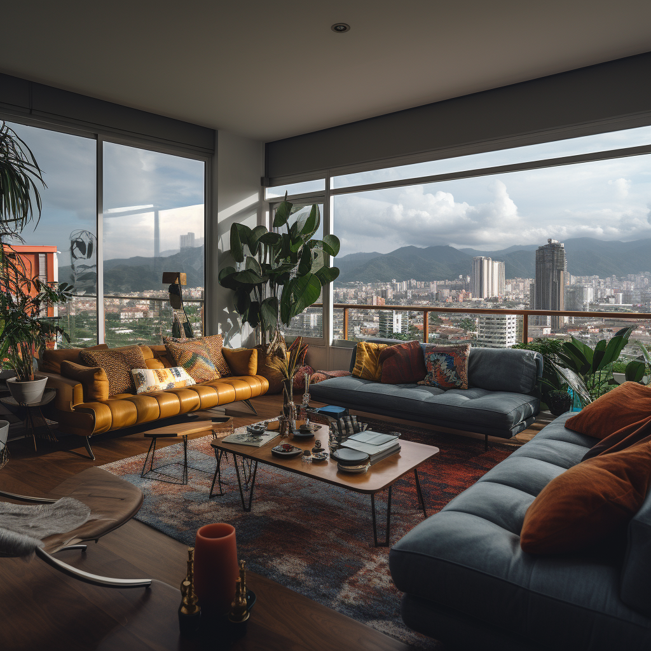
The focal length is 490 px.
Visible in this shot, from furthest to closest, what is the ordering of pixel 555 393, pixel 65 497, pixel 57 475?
1. pixel 555 393
2. pixel 57 475
3. pixel 65 497

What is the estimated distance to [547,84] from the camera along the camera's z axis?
441 centimetres

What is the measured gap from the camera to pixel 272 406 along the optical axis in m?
5.32

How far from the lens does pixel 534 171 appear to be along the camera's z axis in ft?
16.1

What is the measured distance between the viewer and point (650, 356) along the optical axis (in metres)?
4.17

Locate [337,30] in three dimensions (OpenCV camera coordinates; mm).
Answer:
(90, -2144, 3576)

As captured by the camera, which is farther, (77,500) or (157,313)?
(157,313)

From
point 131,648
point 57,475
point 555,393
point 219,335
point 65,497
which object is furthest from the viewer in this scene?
point 219,335

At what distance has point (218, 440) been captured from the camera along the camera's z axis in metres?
2.97

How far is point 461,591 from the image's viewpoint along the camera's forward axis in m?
1.47

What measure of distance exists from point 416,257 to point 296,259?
1.54 meters

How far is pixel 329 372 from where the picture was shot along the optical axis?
5.71 metres

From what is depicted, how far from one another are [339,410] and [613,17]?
3484 millimetres

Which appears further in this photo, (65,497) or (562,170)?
(562,170)

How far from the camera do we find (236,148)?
20.6ft

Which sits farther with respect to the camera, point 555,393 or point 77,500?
point 555,393

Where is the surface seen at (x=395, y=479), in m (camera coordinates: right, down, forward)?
(0.33, 0.73, 2.34)

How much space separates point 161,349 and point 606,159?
14.7 feet

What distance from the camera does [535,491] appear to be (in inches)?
81.1

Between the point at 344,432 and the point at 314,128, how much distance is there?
4.33m

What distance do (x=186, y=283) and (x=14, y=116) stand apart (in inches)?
90.6

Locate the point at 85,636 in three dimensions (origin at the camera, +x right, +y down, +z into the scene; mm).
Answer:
(-692, 898, 1418)

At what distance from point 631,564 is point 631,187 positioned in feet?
14.2
